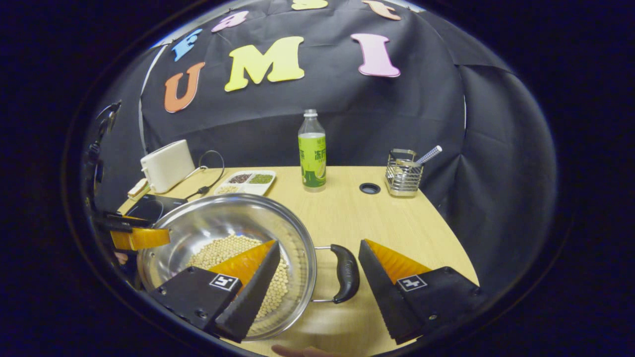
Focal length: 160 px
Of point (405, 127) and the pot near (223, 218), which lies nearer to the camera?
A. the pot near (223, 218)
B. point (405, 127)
A.
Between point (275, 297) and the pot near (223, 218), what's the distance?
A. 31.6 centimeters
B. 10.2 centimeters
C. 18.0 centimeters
C.
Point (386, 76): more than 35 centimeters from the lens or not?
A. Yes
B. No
A.
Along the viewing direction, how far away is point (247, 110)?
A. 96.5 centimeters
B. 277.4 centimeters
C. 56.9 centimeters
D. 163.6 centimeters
C.
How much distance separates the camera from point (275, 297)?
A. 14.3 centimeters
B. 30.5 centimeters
A.
